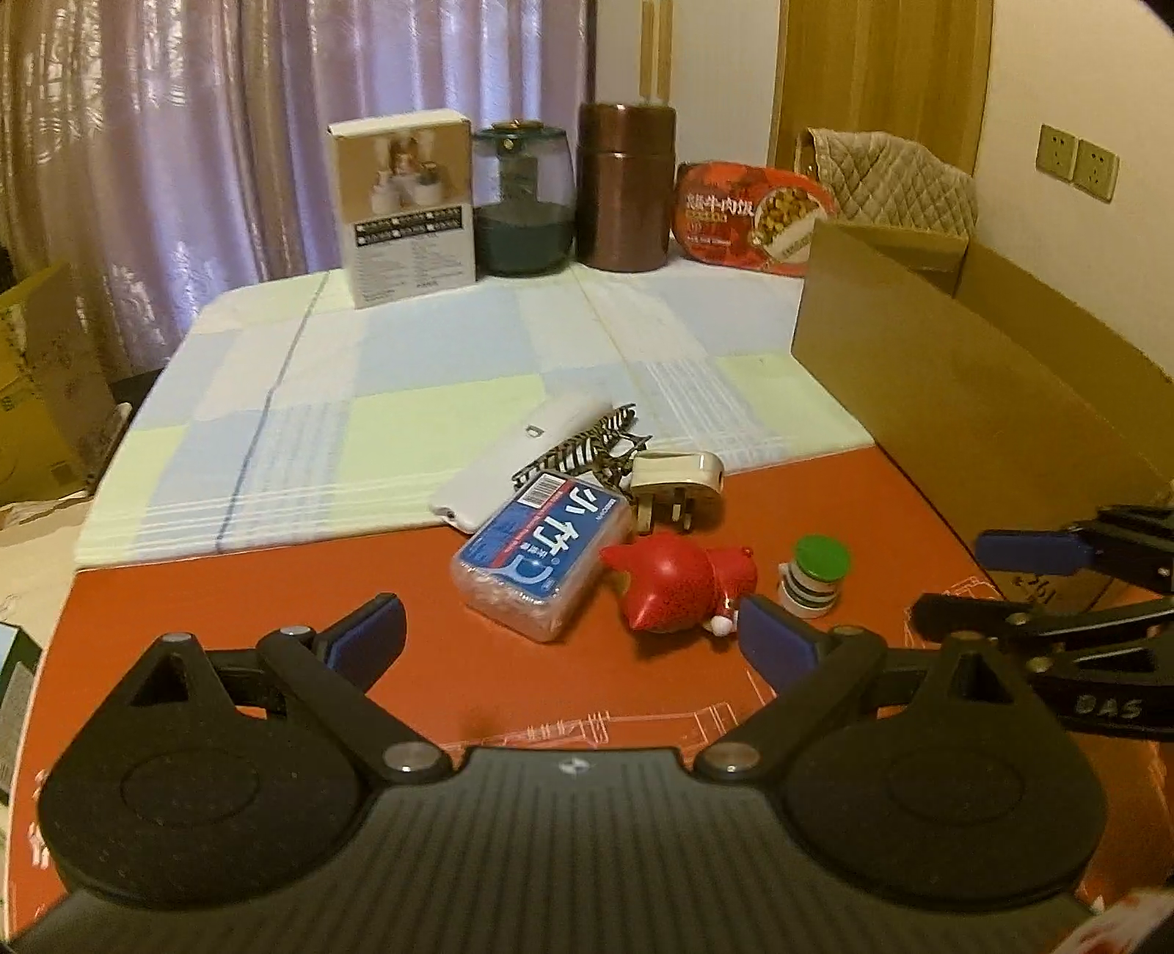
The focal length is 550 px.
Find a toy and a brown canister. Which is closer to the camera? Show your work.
Toy: pixel (682, 584), depth ~ 23.0 cm
Brown canister: pixel (625, 144), depth ~ 50.8 cm
Compare the depths: 23.0 < 50.8
Closer to the camera: toy
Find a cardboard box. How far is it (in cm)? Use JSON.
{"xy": [1017, 412], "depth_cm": 23.0}
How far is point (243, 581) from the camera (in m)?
0.265
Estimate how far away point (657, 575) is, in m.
0.231
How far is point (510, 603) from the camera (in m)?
0.239
